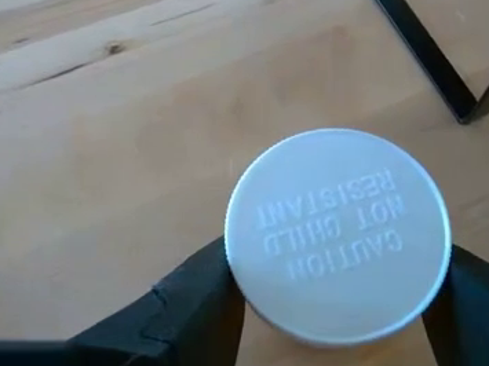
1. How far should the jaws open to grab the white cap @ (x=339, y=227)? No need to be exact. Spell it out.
Four centimetres.
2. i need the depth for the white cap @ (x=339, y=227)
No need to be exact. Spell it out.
Nine centimetres.
